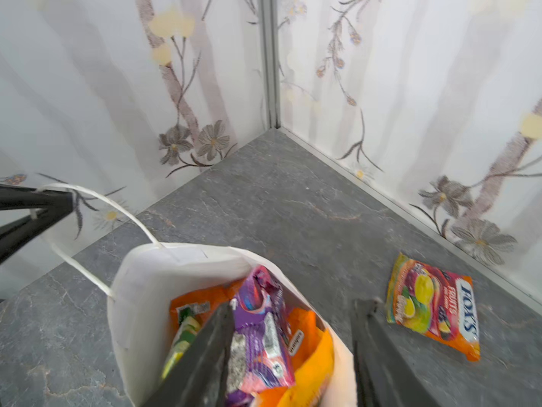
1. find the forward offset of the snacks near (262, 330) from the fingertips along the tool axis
0.096 m
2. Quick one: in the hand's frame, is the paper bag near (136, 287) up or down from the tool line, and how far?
0.126 m down
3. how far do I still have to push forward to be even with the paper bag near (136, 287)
0.121 m
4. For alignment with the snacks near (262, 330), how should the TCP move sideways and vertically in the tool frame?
0.024 m left, then 0.150 m down
